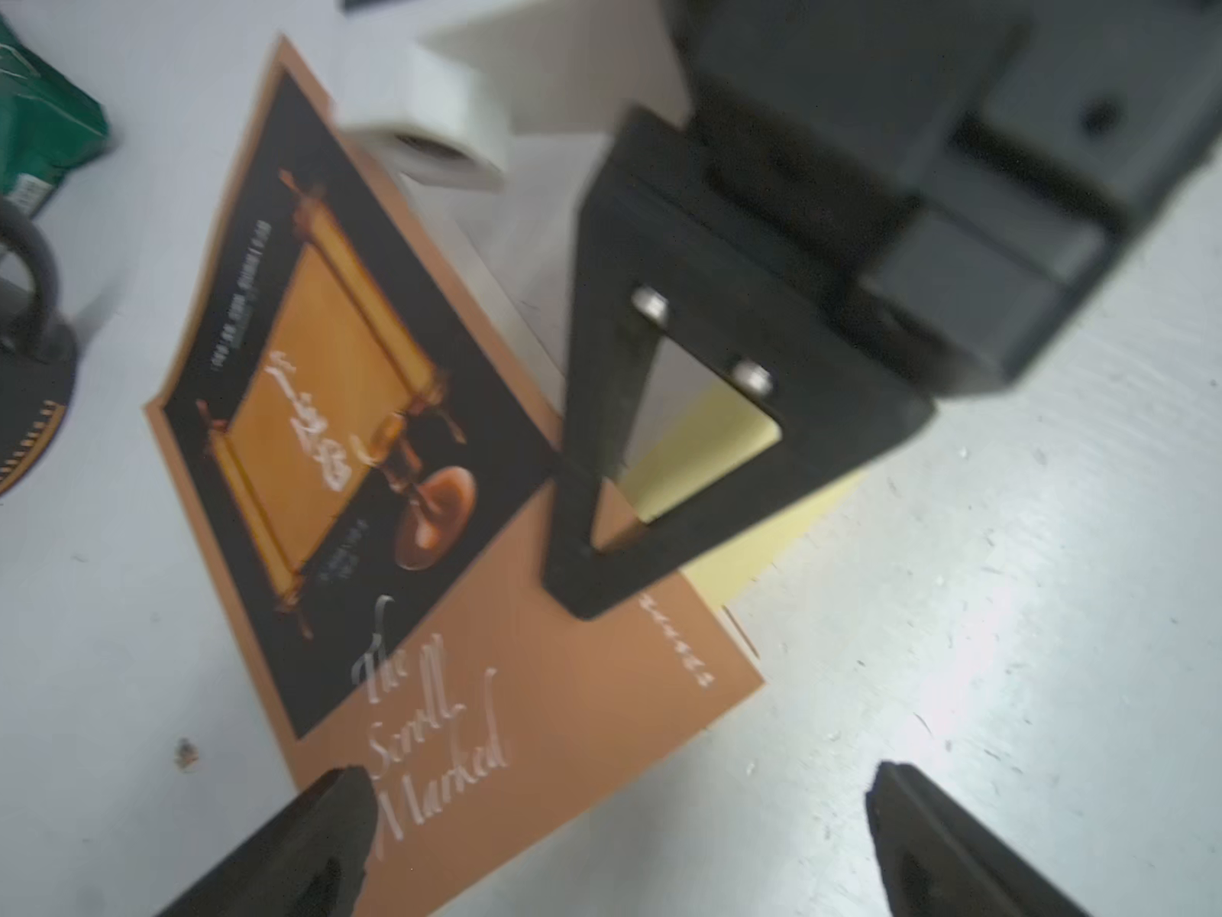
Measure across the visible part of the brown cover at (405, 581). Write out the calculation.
Real span ≈ 21.1 cm
Edges: (196, 295), (576, 815)
Span in pixels = sqrt((576 - 196)^2 + (815 - 295)^2) = 644 px
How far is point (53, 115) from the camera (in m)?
0.250
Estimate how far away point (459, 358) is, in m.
0.132
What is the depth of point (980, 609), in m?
0.158
